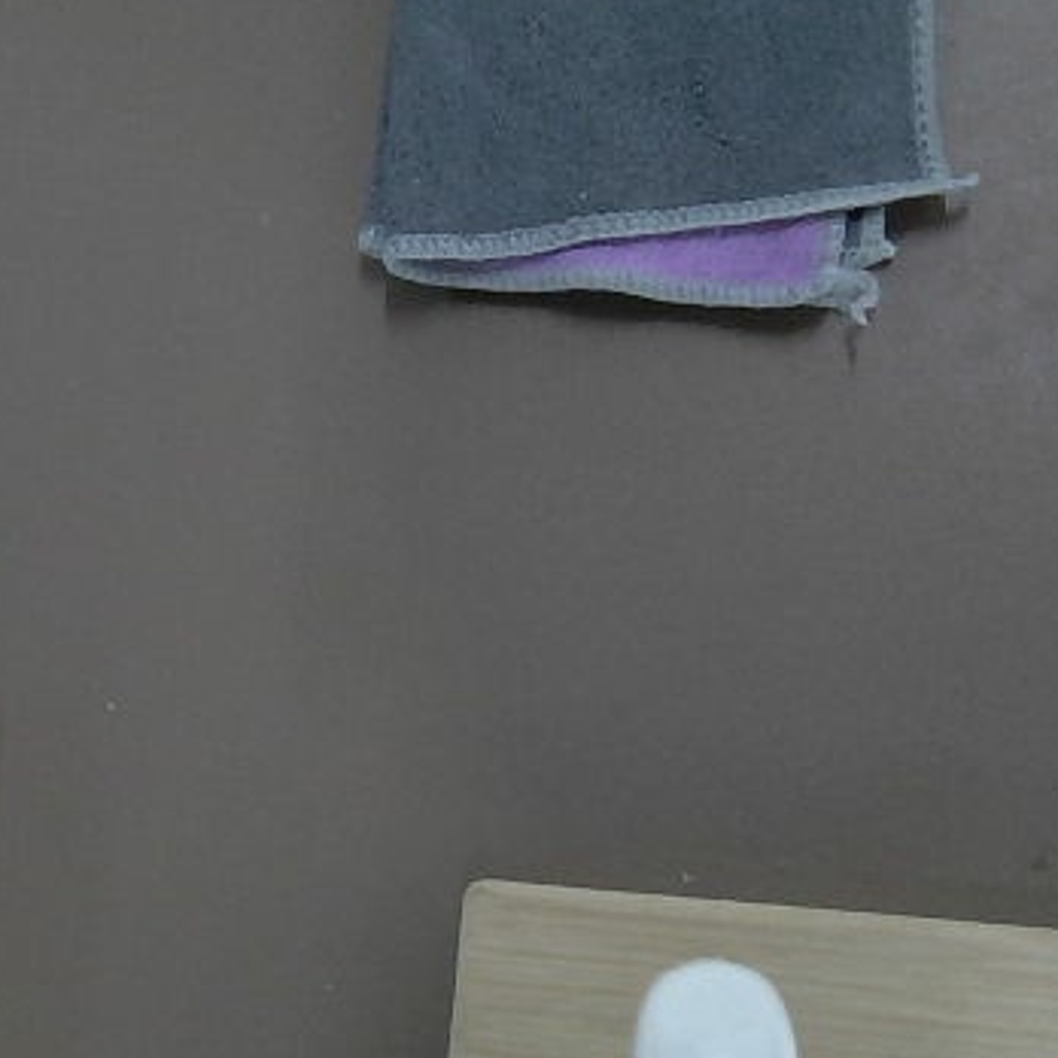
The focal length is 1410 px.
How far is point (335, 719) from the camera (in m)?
0.329
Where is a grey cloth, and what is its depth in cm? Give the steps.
Pixel: (573, 101)
Edges: (384, 121), (934, 121)
Size in pixels = 934 - 384 = 550 px
Real size ≈ 12.8 cm
Depth = focal length · real size / size in pixels = 1410 · 12.8 / 550 = 32.8 cm
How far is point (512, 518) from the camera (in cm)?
32.8
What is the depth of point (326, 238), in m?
0.344
